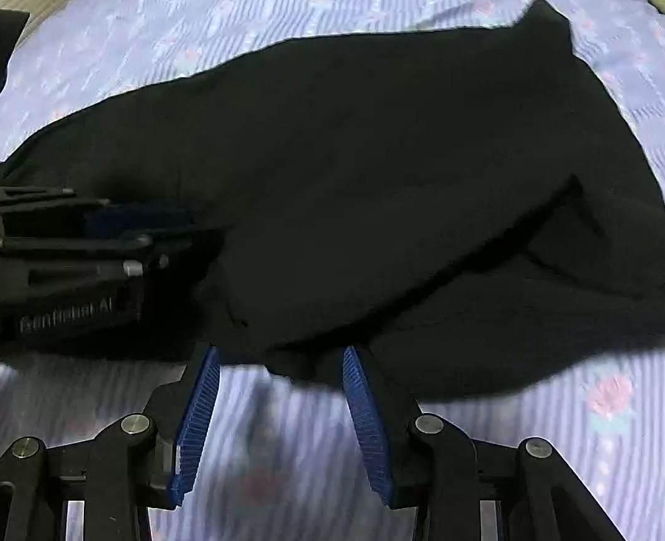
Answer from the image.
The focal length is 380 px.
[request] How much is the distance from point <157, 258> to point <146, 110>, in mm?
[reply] 156 millimetres
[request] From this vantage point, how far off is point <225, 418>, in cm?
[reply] 15.4 centimetres
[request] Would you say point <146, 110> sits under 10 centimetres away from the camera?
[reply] Nope
